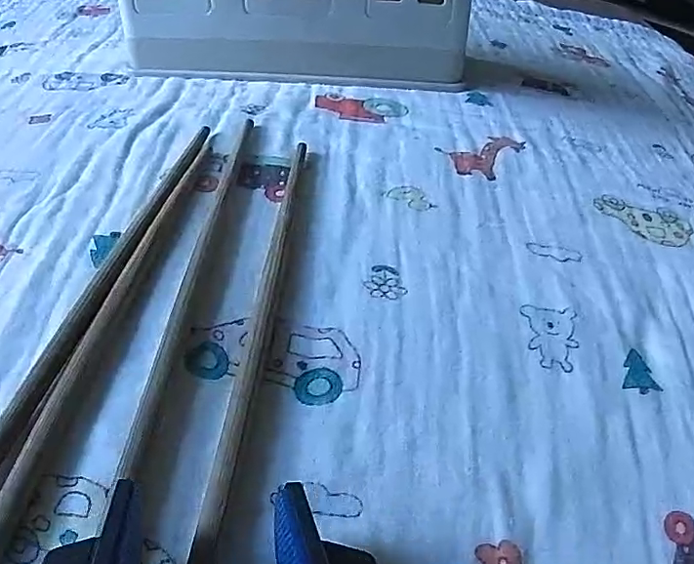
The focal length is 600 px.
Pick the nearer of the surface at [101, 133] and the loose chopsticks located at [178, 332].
The loose chopsticks located at [178, 332].

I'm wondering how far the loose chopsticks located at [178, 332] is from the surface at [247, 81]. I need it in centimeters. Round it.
18 cm.

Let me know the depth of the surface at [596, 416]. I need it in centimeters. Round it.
16 cm.

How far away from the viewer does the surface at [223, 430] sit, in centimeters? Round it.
15 cm.

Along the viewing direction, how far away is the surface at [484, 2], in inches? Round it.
18 in.

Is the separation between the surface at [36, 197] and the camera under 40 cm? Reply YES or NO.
YES.

